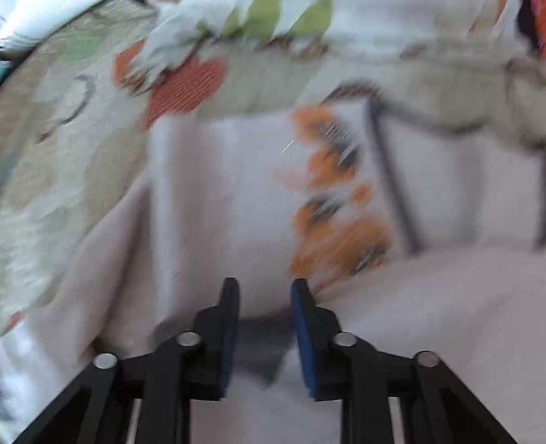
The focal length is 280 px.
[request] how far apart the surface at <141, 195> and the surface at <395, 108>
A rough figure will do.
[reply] 0.17 m
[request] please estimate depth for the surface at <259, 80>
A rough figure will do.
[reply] 0.19 m
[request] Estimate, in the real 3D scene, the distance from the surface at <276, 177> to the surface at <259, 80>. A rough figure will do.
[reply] 0.09 m
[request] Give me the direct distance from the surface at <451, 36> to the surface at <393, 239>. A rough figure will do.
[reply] 0.19 m
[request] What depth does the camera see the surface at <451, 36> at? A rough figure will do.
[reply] 0.16 m
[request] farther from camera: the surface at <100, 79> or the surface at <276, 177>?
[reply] The surface at <100, 79>
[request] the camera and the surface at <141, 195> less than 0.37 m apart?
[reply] Yes
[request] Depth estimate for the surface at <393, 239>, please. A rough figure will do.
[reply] 0.13 m
